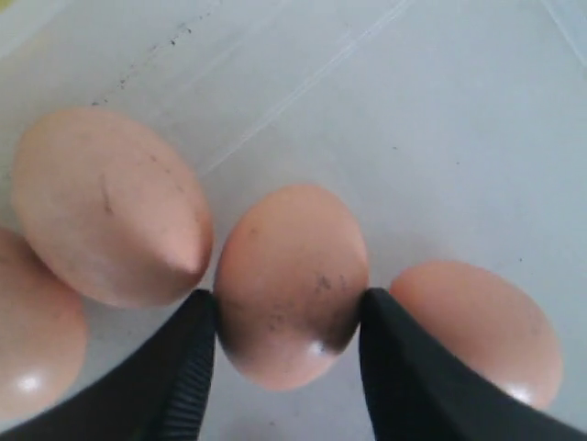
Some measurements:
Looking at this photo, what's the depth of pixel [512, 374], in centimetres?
approx. 11.2 cm
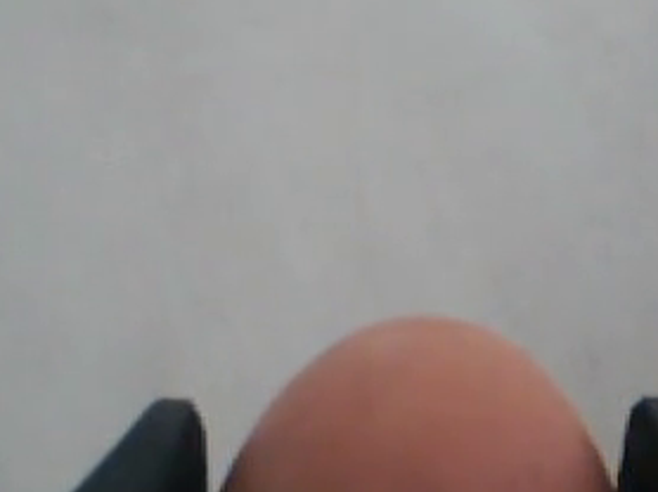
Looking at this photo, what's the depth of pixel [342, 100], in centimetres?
approx. 27.7 cm
